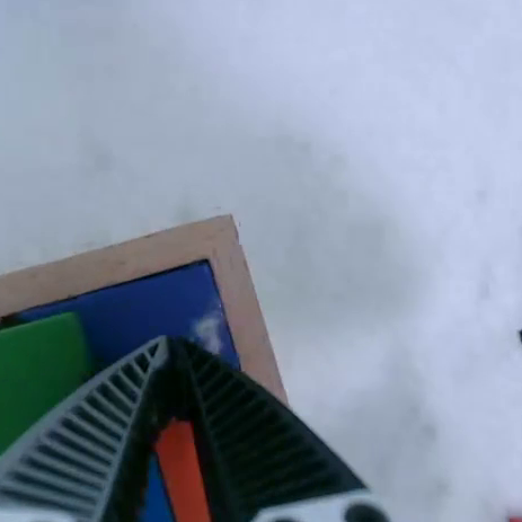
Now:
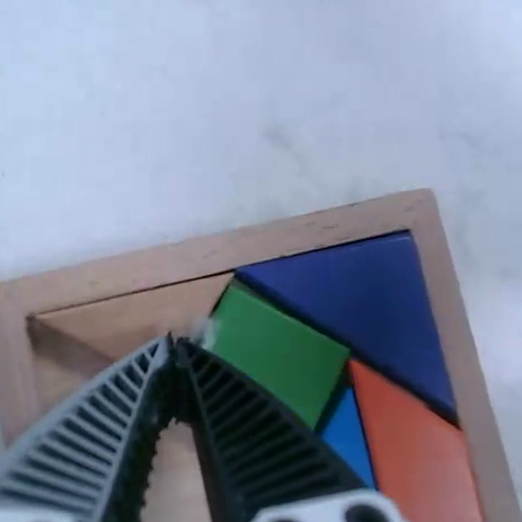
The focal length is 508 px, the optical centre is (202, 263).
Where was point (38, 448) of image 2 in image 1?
on the gripper
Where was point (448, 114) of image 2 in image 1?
[261, 131]
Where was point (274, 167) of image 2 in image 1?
[74, 196]
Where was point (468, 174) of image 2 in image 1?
[282, 193]
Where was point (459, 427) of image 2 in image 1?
hidden
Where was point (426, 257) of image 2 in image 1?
[227, 287]
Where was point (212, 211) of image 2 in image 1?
[6, 248]
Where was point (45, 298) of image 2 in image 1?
out of view
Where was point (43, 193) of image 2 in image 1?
out of view
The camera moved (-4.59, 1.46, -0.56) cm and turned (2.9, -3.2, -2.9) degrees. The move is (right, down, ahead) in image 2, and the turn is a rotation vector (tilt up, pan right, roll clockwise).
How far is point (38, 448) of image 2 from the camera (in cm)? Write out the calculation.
In image 1: it moves with the camera, so can't triangulate
Depth ≈ 9.0 cm
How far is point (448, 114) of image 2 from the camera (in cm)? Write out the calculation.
In image 1: (261, 131)
Lens distortion: small
With the camera's turn undone = (261, 131) rotated by (-2.9, 3.2, 2.9) degrees = (295, 161)
Shift in x = 295 - 448 = -153 px
Pixels from centre = 295 - 202 = 93 px
Depth = (focal length × move right - pixels from centre × move ahead) / shift = (508 × (-4.59) - 93 × (-0.56)) / (-153) = (-2331.72 - (-52.08)) / (-153) = -2279.64 / (-153) = 14.9 cm
